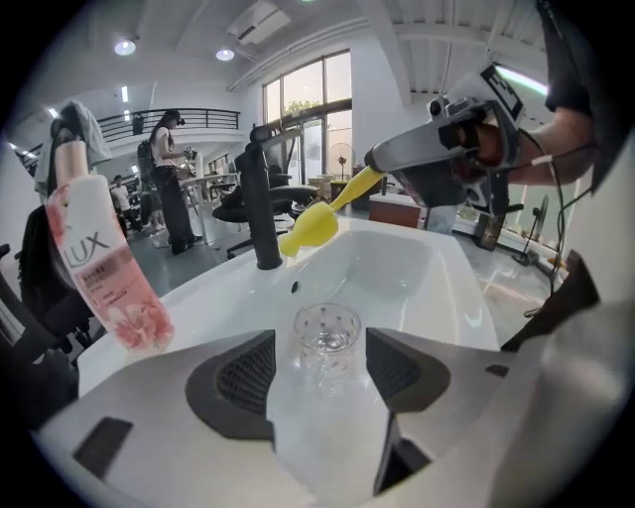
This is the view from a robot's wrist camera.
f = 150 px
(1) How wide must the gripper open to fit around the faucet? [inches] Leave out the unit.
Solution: 1.4
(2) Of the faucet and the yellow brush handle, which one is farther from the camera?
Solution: faucet
